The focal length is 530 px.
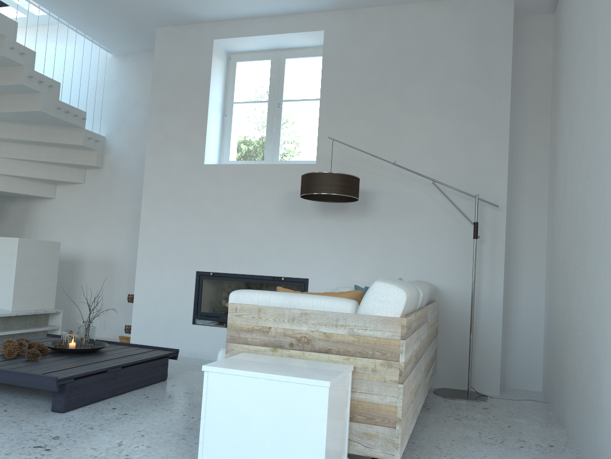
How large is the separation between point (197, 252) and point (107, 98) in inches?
95.5

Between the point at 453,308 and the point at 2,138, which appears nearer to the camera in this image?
the point at 453,308

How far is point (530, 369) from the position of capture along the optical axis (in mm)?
4421

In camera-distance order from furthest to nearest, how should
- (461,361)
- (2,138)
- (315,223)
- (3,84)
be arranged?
1. (2,138)
2. (3,84)
3. (315,223)
4. (461,361)

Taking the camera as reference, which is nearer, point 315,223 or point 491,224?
point 491,224

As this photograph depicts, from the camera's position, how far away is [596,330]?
256 cm

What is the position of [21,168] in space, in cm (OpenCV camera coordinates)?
(-315, -75, 587)

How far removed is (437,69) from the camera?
14.7 feet

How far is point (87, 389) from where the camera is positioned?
10.2ft

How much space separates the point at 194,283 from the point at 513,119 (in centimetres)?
324

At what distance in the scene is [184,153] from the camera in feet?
16.9

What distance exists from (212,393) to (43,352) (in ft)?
6.93

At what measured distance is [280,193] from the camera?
4807 millimetres

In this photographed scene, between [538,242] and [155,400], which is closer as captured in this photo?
[155,400]

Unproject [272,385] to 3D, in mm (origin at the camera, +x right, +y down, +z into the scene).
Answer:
(-117, 535, 1902)

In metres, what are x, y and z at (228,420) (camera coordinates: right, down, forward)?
(-0.28, 0.68, 1.94)

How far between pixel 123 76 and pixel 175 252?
93.6 inches

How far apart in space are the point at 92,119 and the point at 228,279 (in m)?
2.80

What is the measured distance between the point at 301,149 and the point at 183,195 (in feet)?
4.00

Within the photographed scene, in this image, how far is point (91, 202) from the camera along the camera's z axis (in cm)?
607

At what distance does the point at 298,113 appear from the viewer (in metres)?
5.16

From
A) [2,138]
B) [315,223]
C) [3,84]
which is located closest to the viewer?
[315,223]

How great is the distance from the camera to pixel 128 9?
5.01 m
